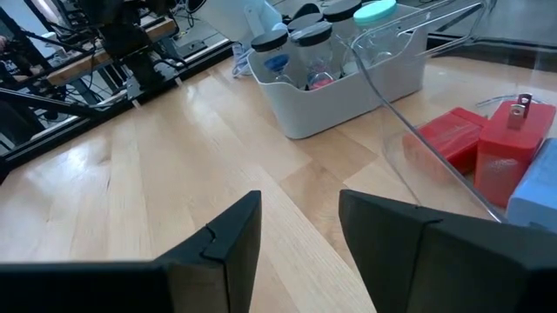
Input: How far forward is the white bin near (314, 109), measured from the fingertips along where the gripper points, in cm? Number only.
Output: 22
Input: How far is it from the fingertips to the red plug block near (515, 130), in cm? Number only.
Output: 15
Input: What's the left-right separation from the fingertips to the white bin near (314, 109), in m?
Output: 0.03 right
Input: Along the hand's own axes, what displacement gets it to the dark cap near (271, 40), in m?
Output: 0.02 left / 0.07 up / 0.25 forward
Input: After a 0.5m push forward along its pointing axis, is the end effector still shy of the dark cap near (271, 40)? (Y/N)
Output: N.
